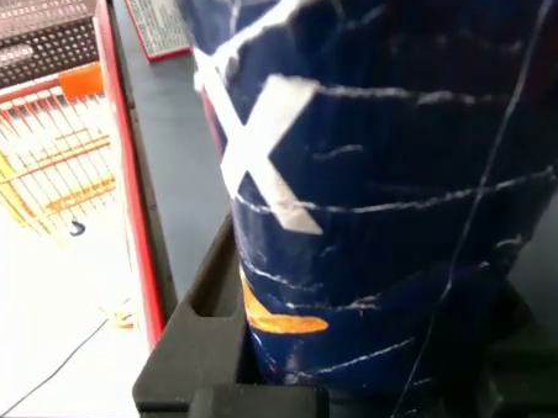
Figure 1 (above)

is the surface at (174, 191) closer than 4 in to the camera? No.
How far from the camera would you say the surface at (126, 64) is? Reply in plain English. The surface at (126, 64) sits 14.6 in from the camera.
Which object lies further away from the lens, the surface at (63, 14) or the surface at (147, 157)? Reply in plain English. Depth comparison of the surface at (63, 14) and the surface at (147, 157): the farther is the surface at (63, 14).
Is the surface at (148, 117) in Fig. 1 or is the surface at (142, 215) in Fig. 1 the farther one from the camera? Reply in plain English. When the surface at (148, 117) in Fig. 1 and the surface at (142, 215) in Fig. 1 are compared by camera distance, the farther is the surface at (148, 117) in Fig. 1.
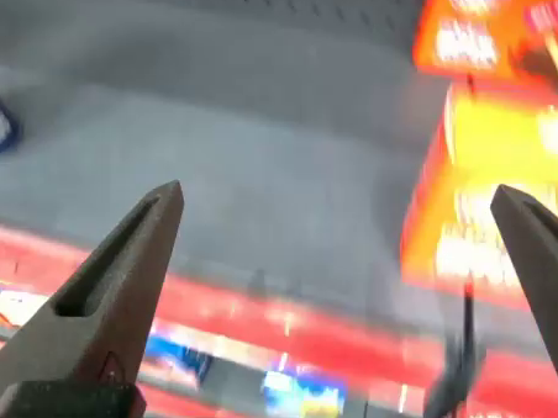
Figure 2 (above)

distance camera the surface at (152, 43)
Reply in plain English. The range from the camera to the surface at (152, 43) is 15.8 in.
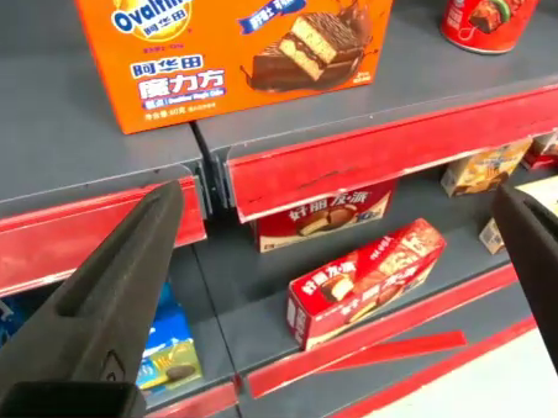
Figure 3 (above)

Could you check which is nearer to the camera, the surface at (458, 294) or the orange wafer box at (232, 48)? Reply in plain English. Comparing how far the surface at (458, 294) and the orange wafer box at (232, 48) are from the camera, the nearer is the orange wafer box at (232, 48).
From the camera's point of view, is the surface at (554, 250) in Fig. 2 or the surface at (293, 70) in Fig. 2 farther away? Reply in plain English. Of the surface at (293, 70) in Fig. 2 and the surface at (554, 250) in Fig. 2, the camera is farther from the surface at (293, 70) in Fig. 2.
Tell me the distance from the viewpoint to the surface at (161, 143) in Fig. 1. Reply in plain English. The image puts the surface at (161, 143) in Fig. 1 at a depth of 11.2 in.
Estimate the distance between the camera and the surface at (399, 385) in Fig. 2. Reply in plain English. The surface at (399, 385) in Fig. 2 is at a depth of 8.9 in.
